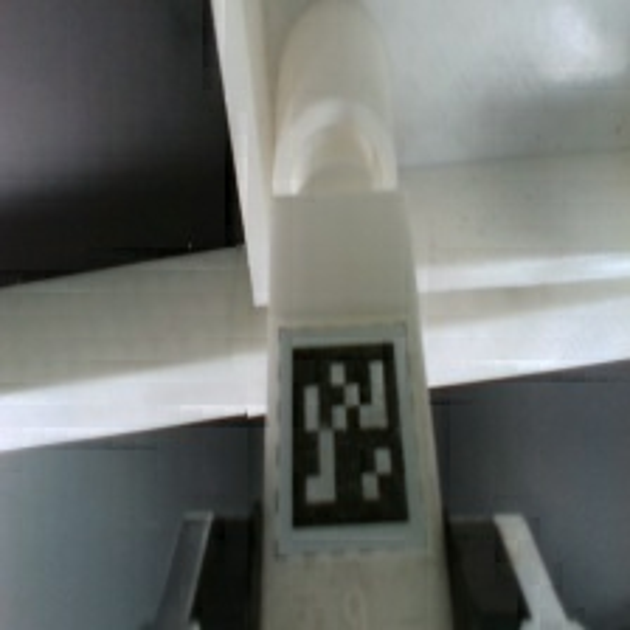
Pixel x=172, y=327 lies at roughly 15.9 cm from the camera.
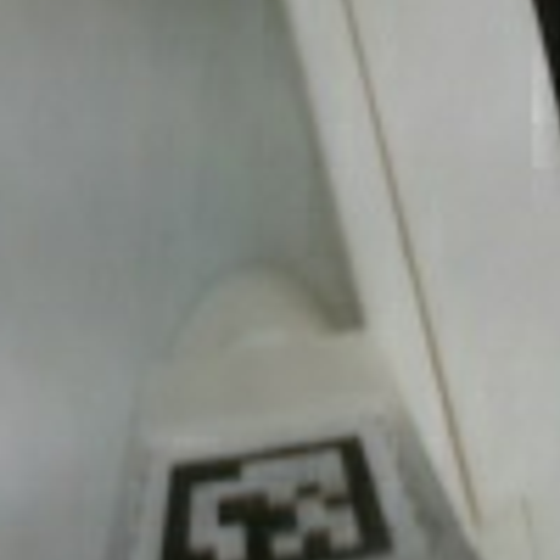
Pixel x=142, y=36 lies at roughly 13.6 cm from the camera.
